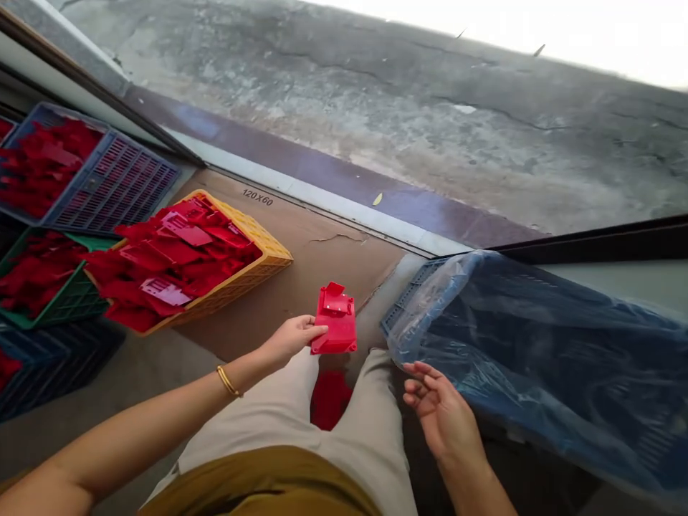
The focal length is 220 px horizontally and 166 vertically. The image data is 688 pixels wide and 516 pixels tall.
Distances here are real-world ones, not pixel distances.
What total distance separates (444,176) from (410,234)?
0.504 m

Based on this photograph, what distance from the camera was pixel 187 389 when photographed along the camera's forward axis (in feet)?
0.847

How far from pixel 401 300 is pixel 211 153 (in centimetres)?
157.2

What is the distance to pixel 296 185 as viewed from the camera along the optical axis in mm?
1252

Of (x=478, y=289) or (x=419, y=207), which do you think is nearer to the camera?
(x=478, y=289)

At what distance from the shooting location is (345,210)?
1235mm

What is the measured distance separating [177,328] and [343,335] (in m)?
1.440

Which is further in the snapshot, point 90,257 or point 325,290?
point 90,257

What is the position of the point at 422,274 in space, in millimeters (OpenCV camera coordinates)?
(346, 98, 1040)

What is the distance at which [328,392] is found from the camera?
3.599 feet

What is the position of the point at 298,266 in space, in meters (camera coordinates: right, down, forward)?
(-0.259, 0.066, 1.231)

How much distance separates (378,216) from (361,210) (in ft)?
0.332

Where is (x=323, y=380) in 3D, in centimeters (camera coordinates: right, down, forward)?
(-11.3, 84.6, 116.9)

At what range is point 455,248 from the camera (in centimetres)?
130.1

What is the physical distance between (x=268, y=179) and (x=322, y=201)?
381mm

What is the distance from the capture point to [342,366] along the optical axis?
46.42 inches

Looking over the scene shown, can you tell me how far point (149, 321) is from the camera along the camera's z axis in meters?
0.772

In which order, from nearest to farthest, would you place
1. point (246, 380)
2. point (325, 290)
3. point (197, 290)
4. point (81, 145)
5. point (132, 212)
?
1. point (246, 380)
2. point (325, 290)
3. point (197, 290)
4. point (81, 145)
5. point (132, 212)

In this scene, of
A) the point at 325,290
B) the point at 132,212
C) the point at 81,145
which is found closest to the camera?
the point at 325,290

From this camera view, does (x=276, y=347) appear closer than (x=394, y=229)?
Yes

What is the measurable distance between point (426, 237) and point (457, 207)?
0.262m

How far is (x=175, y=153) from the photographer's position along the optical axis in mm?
1193

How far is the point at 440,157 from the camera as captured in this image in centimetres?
129.7
